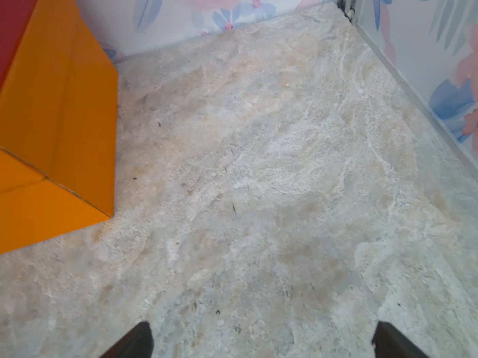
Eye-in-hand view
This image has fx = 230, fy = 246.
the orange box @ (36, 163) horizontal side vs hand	Left.
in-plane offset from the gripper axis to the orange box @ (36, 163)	17.5 cm left, 3.7 cm up.
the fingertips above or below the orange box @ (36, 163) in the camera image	Below.
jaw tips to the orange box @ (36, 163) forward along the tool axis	10.2 cm.
